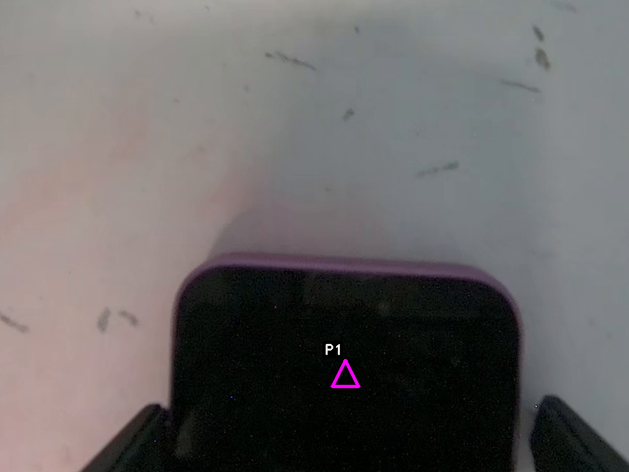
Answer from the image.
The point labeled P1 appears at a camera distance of 87 mm.
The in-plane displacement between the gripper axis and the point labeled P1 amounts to 1 mm right and 15 mm up.
